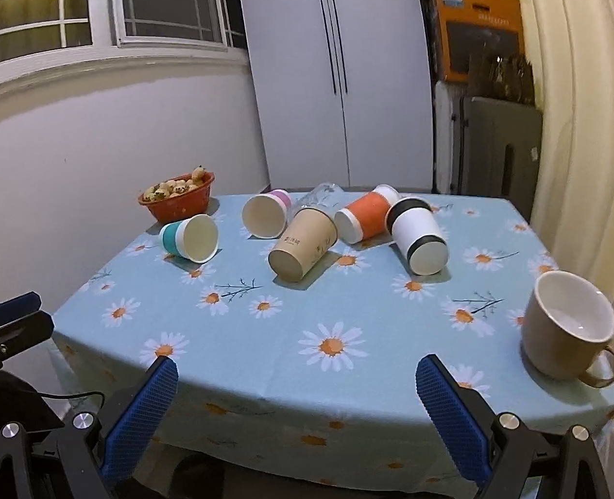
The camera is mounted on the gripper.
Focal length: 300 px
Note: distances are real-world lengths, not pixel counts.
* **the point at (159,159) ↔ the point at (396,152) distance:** 124.7 centimetres
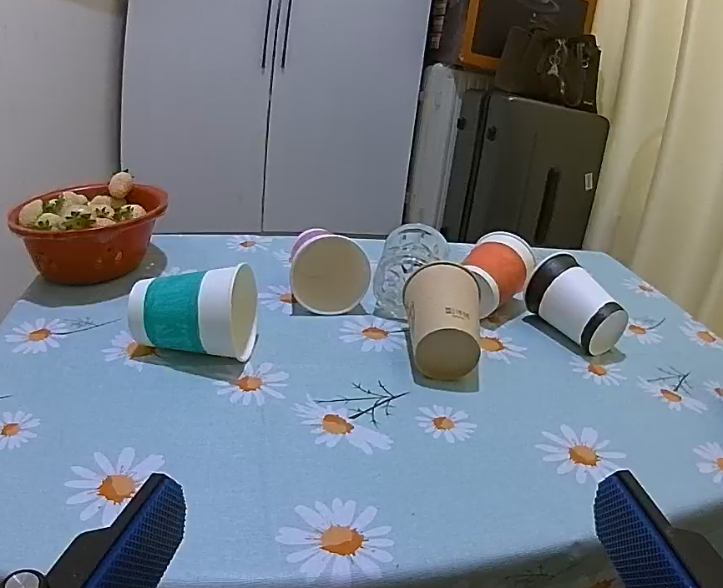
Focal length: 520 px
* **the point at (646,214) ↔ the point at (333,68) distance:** 107.3 centimetres
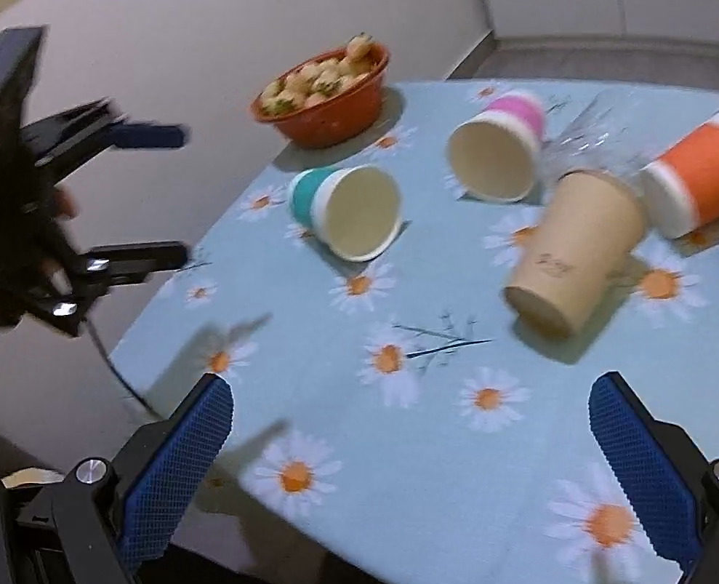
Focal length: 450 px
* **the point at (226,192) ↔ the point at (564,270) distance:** 72.4 centimetres
